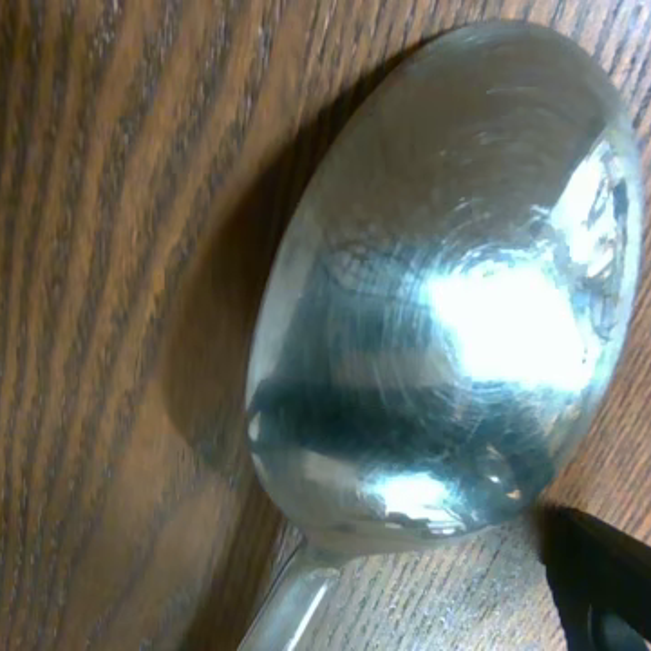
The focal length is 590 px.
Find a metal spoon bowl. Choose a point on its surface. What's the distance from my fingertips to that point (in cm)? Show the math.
Where the fingertips would meet: at (262, 538), depth: about 9.5 cm
Metal spoon bowl: at (451, 288), depth: about 6.4 cm
Ahead = object depth - fingertip depth = 6.4 - 9.5 = -3.1 cm
Right of the fingertips: about 2.0 cm
Down from the fingertips: about -3.9 cm
Distance = sqrt(ahead^2 + right^2 + down^2) = sqrt((-3.1)^2 + 2.0^2 + (-3.9)^2) = 5.4 cm
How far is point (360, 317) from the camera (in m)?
0.07
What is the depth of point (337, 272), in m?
0.06
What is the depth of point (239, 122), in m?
0.07
